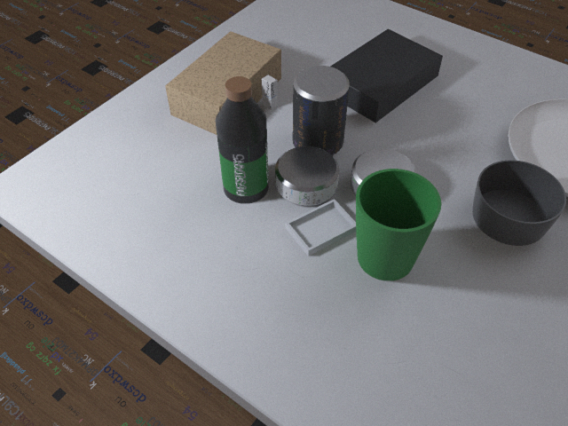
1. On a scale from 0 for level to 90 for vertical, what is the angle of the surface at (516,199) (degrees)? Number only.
0
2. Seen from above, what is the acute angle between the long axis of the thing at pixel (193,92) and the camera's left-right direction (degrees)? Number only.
58
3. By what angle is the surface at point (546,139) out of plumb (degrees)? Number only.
90
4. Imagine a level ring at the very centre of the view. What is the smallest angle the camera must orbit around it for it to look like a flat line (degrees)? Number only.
50
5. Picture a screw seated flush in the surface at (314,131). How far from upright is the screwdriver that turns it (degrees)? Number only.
90
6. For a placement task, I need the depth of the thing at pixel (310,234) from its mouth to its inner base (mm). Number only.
8
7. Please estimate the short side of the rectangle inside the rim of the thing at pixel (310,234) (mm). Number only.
46
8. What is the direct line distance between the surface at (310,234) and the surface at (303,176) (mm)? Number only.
79
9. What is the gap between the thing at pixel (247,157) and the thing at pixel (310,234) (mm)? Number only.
59
